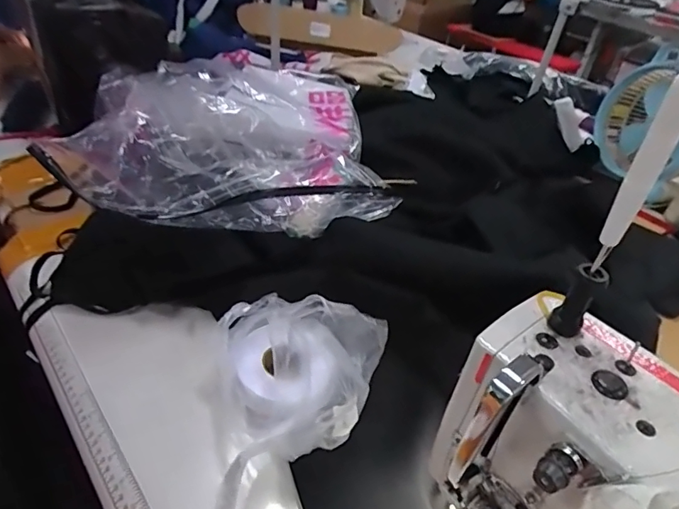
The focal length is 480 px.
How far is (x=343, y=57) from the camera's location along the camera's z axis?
120.8 centimetres

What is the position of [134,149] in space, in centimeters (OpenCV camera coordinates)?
(-20.2, -10.3, 47.7)

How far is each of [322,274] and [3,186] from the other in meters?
0.49

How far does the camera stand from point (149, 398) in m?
0.46

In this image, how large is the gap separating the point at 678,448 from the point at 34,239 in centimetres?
66.1

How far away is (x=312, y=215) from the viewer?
549mm

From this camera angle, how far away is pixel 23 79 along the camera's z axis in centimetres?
88.8

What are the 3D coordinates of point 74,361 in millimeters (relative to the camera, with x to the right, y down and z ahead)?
(-265, 107, 483)

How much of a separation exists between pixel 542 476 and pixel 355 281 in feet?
1.06

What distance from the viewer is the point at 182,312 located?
54.5cm

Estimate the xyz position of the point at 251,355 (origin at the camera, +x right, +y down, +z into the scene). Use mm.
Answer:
(-83, 95, 457)

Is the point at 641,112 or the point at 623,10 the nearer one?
the point at 623,10

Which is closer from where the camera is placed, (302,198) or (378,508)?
(378,508)

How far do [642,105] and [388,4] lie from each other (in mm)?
889

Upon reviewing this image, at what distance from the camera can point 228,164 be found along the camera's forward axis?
544mm

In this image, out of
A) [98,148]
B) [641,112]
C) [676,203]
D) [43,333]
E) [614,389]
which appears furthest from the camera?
[641,112]

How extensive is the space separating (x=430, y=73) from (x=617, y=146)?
1.591ft

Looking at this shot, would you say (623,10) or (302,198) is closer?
(302,198)

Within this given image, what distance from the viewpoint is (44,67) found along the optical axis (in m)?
0.80

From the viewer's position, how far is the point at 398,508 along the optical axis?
39.8cm

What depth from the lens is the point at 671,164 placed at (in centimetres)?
83.5

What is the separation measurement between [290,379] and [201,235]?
0.19 meters

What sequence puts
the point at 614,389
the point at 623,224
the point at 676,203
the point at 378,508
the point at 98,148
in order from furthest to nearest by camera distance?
the point at 676,203, the point at 98,148, the point at 378,508, the point at 614,389, the point at 623,224
